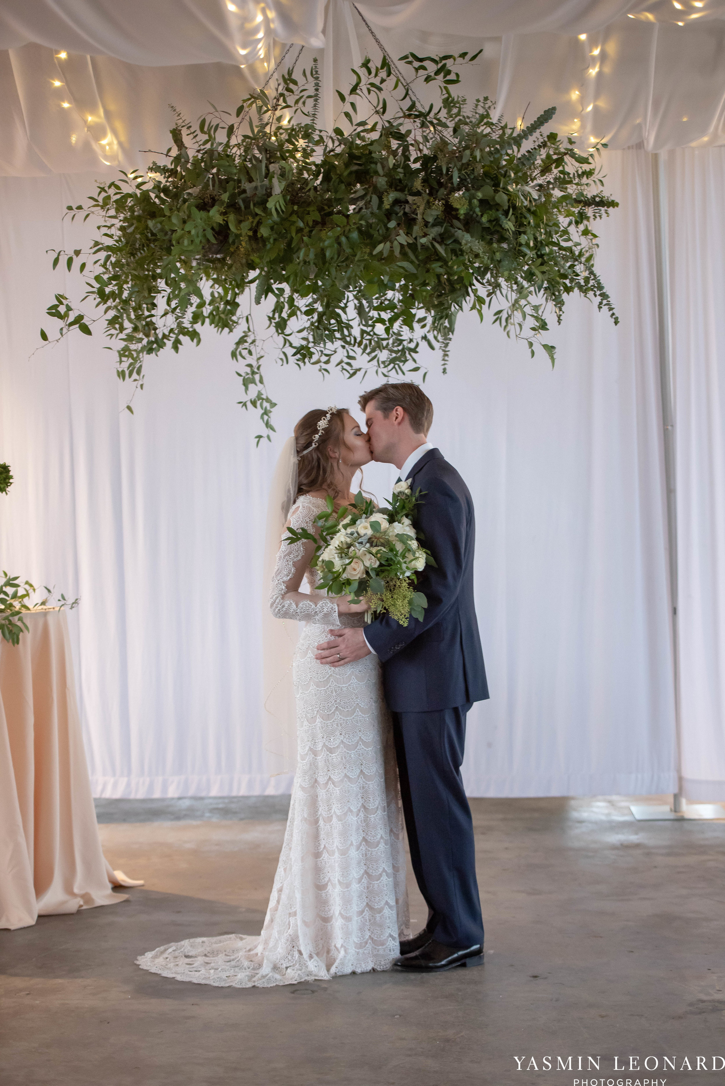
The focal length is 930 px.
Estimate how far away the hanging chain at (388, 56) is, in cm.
333.8
